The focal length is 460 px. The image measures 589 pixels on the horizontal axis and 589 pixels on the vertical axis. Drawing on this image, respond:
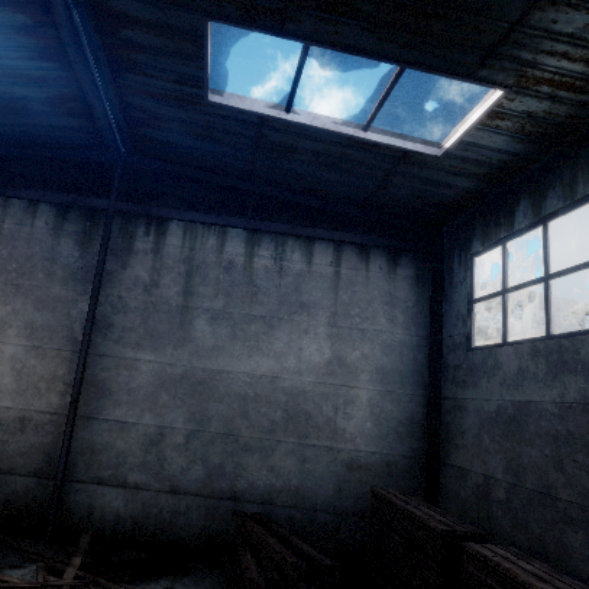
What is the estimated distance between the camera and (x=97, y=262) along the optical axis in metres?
9.99

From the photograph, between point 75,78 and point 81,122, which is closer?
point 75,78

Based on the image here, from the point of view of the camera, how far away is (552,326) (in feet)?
26.4

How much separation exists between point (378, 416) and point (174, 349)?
4.82 meters

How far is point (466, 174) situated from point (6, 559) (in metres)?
11.1

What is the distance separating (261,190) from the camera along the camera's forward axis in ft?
36.6

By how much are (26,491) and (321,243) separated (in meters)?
8.49

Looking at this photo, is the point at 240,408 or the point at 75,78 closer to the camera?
the point at 75,78

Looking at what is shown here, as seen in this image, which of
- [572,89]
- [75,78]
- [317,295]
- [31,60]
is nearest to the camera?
[572,89]

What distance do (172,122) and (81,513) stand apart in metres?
8.29

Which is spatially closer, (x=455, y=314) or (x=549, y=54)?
(x=549, y=54)

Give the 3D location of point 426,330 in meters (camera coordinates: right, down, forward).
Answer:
(2.99, 0.84, 11.41)

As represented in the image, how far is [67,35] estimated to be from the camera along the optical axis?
704 cm

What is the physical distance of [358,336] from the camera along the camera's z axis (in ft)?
36.3

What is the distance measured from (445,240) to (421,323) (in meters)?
2.09

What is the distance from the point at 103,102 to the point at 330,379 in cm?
759

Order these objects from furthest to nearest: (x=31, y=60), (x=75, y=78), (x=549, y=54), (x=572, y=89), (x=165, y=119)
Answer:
(x=165, y=119) → (x=75, y=78) → (x=31, y=60) → (x=572, y=89) → (x=549, y=54)

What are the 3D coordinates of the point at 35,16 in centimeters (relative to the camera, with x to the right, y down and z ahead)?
(-402, -431, 661)

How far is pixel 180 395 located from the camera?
10.0 m

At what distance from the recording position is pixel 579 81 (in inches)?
265

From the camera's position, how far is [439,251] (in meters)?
11.7

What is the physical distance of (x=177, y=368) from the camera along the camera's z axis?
10.1 meters

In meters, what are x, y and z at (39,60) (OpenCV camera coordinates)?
(-4.48, -4.12, 7.51)
